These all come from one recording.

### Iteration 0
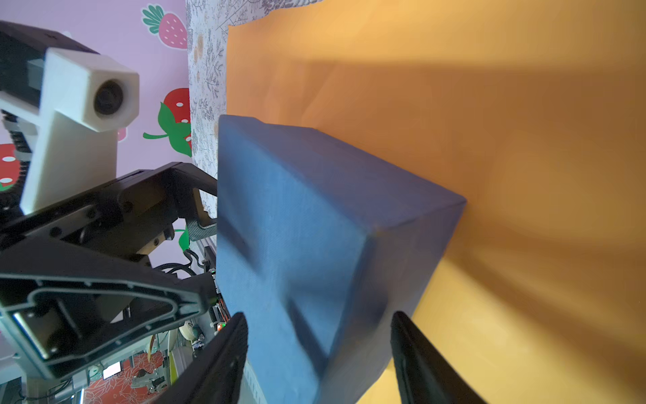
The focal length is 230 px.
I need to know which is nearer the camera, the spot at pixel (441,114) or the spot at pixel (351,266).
the spot at pixel (351,266)

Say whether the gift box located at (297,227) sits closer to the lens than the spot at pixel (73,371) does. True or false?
true

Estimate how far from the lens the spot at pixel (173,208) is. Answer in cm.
20.3 cm

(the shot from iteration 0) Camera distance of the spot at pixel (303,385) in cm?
9.4 cm


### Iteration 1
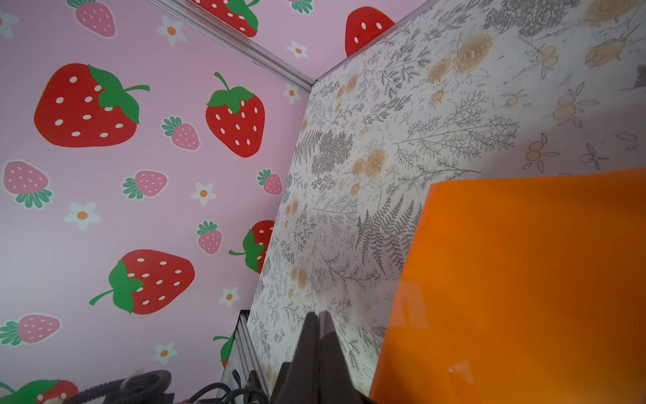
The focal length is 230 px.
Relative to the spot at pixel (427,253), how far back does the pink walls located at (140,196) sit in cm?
41.1 cm

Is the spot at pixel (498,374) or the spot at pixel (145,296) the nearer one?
the spot at pixel (498,374)

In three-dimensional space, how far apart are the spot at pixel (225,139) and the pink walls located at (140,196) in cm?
25.5 cm

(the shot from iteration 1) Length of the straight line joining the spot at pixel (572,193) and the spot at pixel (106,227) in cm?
78.7 cm

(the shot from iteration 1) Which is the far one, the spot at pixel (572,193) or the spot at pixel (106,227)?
the spot at pixel (106,227)


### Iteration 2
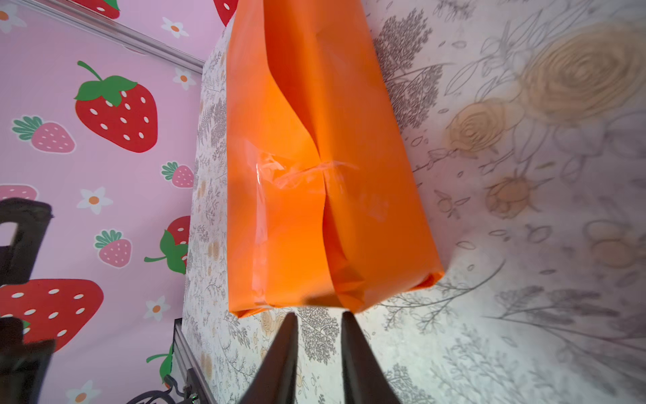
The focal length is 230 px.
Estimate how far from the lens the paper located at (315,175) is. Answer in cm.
10.5 cm


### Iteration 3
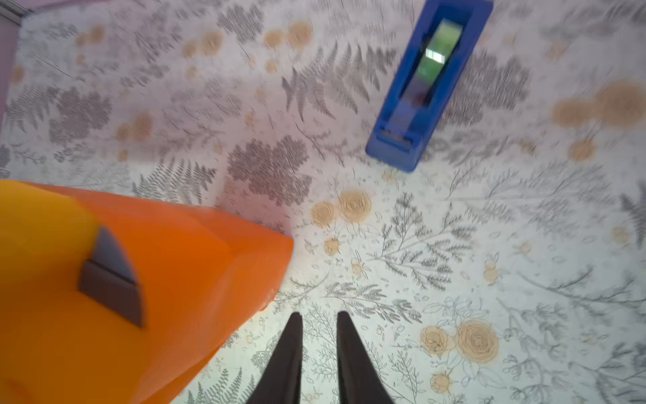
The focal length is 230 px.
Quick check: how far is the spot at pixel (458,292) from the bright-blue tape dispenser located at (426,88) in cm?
20.0 cm

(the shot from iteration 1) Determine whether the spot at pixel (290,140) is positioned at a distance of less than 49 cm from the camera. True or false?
false


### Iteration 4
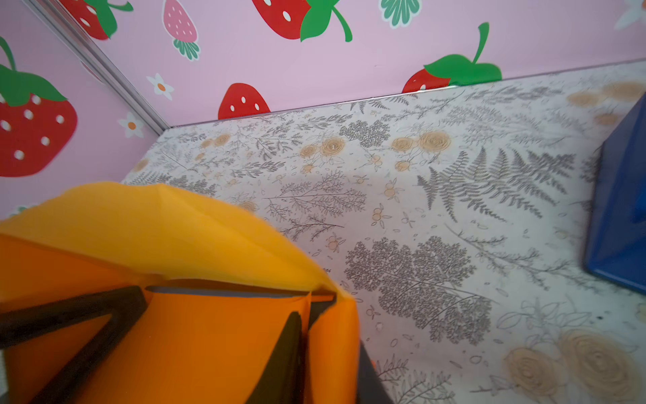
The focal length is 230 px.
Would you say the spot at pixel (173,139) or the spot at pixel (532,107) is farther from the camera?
the spot at pixel (173,139)

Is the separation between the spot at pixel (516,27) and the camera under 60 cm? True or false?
true

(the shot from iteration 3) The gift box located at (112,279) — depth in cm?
18.6 cm

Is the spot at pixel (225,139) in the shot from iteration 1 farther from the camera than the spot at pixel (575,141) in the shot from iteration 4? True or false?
true

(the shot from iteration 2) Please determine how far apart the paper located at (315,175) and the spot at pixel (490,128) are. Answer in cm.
9.9 cm

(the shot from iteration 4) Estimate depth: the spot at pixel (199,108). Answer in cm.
57.4 cm

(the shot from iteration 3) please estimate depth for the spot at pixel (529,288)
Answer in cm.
22.9 cm

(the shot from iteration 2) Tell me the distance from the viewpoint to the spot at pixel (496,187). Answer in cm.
11.8 cm

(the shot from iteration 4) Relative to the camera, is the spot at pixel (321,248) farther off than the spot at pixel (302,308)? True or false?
true

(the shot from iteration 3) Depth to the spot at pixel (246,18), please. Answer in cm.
34.7 cm

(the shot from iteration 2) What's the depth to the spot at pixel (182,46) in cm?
65.0 cm

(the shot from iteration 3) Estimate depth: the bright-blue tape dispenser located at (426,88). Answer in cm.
21.3 cm

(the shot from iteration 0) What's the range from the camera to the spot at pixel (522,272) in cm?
9.4 cm

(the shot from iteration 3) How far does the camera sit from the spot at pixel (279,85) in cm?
32.1 cm

